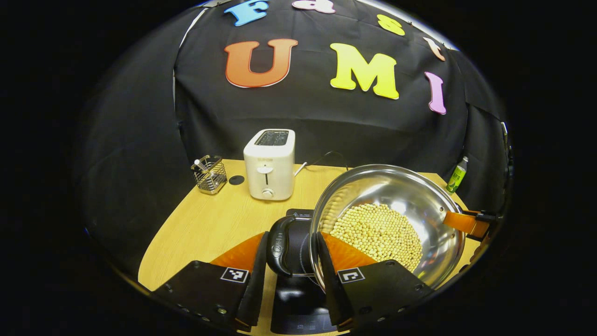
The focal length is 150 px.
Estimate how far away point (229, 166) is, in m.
0.529
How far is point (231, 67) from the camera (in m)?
0.415
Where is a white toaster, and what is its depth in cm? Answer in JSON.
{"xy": [268, 152], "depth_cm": 31.6}
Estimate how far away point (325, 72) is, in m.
0.484
